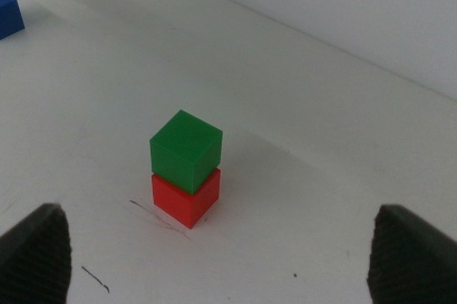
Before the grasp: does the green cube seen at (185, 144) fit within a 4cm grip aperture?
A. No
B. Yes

A. No

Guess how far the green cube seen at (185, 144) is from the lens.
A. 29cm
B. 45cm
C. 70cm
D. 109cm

B. 45cm

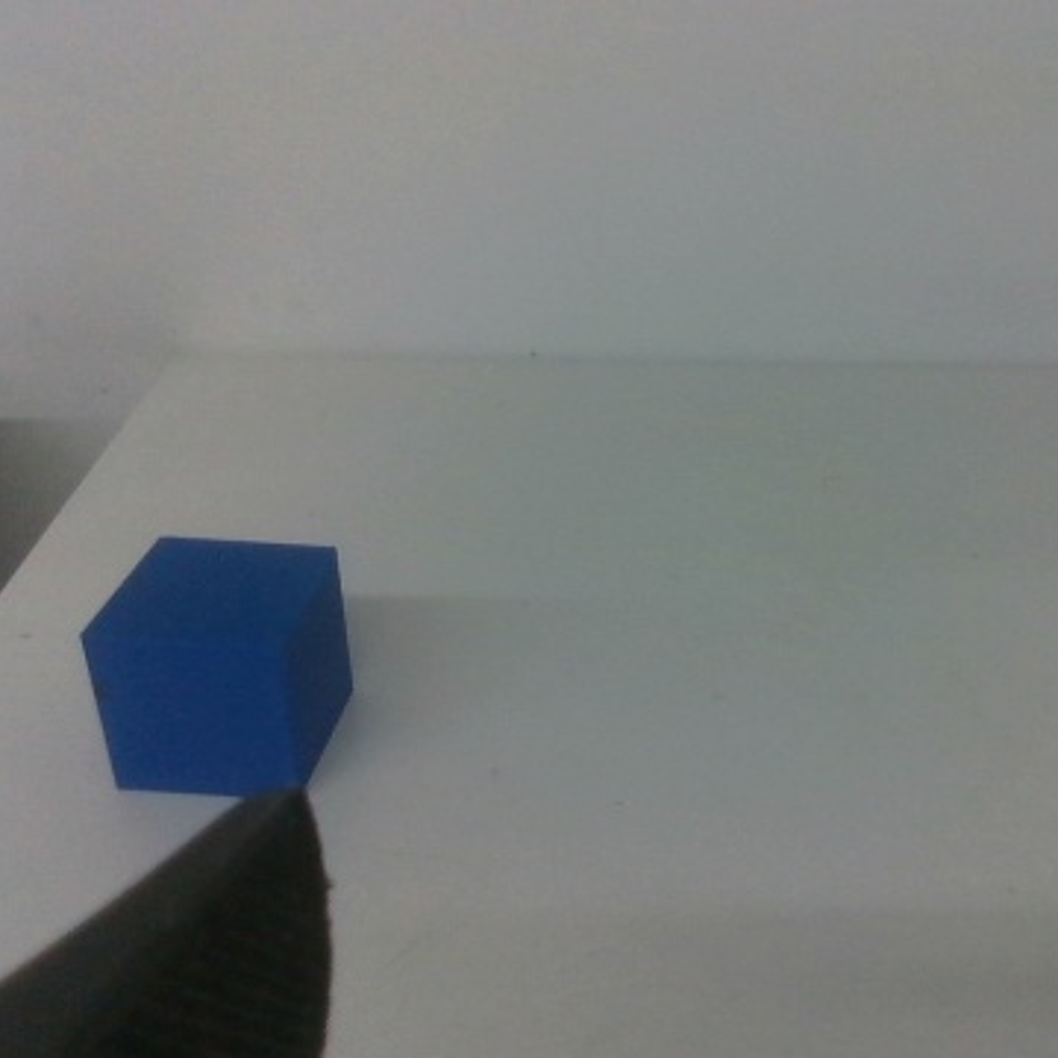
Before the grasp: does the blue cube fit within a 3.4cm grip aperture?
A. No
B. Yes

A. No

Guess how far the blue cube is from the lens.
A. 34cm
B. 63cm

A. 34cm

